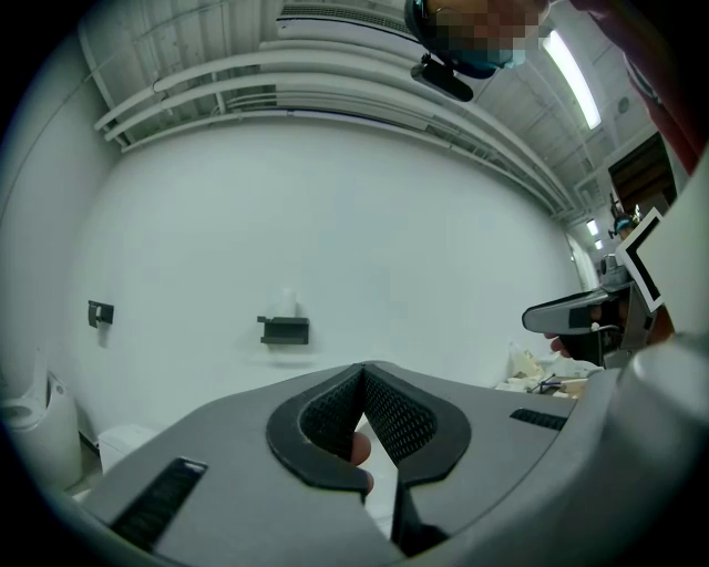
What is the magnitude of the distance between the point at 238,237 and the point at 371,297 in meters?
0.62

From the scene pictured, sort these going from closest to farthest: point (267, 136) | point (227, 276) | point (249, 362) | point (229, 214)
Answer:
point (249, 362) → point (227, 276) → point (229, 214) → point (267, 136)

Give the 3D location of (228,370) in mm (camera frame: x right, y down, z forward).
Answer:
(-474, 323, 475)

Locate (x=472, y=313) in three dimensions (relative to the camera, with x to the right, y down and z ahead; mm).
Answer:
(601, 172, 784)

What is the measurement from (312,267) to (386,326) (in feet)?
1.24

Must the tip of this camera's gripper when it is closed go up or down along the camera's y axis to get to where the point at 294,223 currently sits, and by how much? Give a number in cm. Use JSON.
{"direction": "up", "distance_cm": 31.5}

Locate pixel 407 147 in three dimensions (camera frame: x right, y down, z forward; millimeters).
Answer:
(379, -1065, 1092)

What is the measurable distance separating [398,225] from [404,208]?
0.14 m

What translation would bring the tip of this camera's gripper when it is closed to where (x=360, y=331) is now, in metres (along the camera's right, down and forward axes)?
(-0.003, 0.140, 0.520)

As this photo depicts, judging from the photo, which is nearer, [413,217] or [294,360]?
[294,360]

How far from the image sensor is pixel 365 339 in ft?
2.06

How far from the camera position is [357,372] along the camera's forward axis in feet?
0.32

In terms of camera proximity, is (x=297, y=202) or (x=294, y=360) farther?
(x=297, y=202)

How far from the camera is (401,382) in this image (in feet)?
0.26

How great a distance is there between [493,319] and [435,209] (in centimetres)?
74.6

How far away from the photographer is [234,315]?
536mm

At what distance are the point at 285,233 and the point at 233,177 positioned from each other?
0.50 metres

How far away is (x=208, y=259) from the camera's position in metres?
0.56

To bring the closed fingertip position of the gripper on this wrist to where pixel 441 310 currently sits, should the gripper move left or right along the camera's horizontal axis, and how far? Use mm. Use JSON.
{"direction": "right", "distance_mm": 381}

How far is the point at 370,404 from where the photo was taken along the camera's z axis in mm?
92

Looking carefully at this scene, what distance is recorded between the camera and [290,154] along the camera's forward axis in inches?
31.93

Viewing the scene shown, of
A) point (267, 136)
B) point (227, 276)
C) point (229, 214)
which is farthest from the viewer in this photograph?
point (267, 136)

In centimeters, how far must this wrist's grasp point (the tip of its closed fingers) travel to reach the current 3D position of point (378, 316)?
56.5

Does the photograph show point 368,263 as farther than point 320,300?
Yes

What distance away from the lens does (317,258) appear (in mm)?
674

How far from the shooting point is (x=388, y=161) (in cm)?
97.4

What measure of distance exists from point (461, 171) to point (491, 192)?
38.3 centimetres
